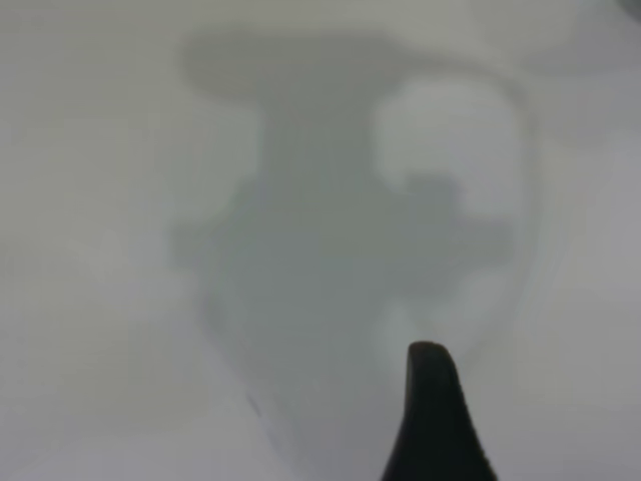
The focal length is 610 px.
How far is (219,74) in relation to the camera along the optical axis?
0.954 ft

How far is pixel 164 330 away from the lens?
0.321m

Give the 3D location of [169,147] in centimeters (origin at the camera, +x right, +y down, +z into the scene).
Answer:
(-7.7, -4.9, 29.9)

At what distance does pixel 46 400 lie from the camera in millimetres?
332

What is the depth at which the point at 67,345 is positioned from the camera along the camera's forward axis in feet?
1.064

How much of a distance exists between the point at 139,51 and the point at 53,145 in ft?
0.207

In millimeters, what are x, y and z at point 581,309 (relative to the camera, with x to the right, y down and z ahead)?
(127, 31, 309)

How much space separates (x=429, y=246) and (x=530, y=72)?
9.3 cm

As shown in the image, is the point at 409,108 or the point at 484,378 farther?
the point at 484,378

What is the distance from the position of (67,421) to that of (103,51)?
0.638 ft

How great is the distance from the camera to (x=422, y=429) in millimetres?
98

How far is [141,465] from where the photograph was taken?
33.9cm

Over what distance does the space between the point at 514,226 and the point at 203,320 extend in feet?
0.537

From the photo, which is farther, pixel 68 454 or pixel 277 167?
pixel 68 454

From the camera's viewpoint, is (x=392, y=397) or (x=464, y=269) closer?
(x=392, y=397)

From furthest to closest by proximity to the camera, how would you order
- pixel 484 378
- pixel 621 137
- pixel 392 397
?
pixel 484 378, pixel 621 137, pixel 392 397

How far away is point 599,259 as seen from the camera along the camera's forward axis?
304 millimetres

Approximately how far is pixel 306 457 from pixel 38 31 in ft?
0.827

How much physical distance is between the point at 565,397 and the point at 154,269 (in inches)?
8.72

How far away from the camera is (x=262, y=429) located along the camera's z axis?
1.087ft

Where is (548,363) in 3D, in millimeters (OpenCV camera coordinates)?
(113, 59, 317)

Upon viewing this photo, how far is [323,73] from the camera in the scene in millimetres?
289

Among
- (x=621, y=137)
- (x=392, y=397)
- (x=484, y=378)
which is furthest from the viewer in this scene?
(x=484, y=378)
